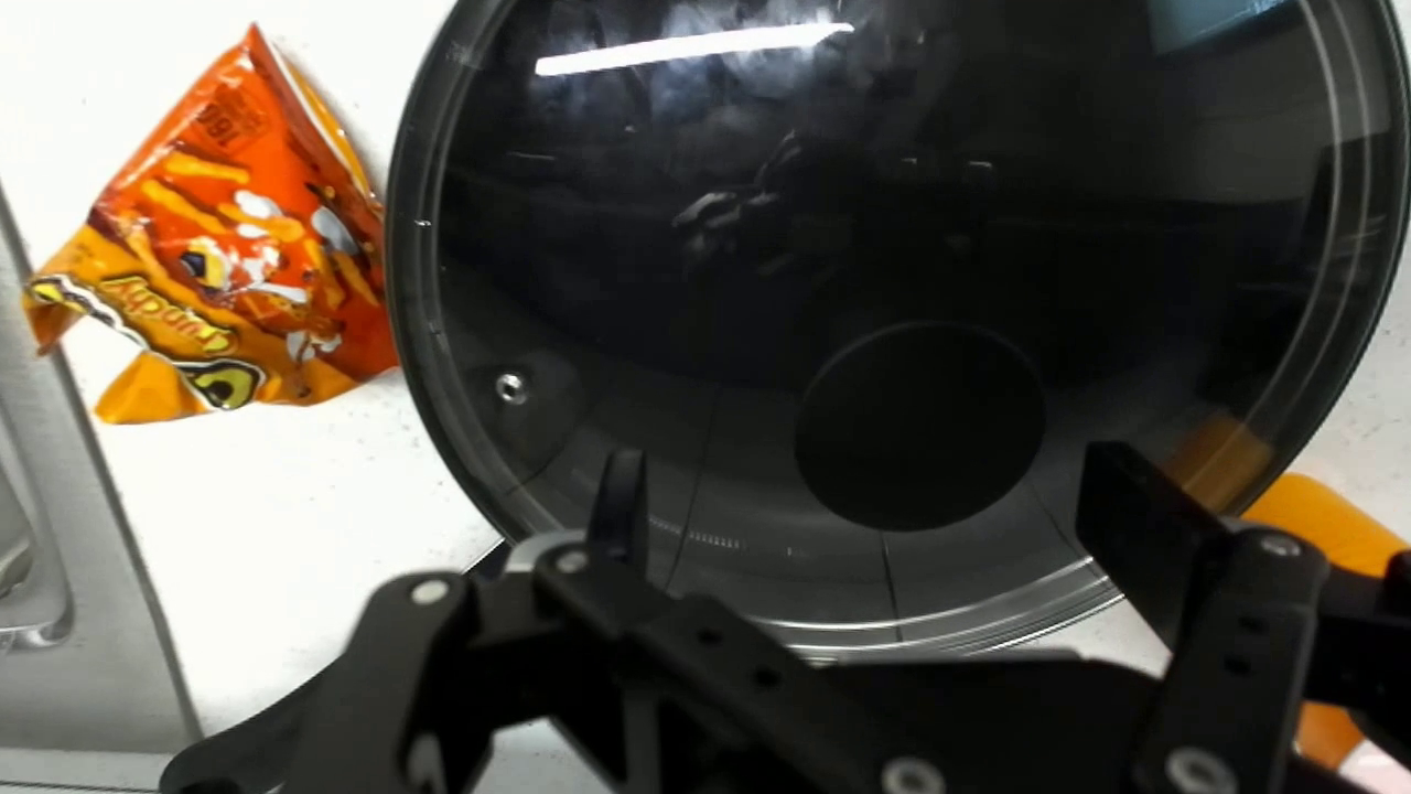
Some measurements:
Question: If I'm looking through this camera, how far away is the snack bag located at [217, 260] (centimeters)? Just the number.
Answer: 23.4

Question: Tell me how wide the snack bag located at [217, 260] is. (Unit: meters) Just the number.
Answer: 0.110

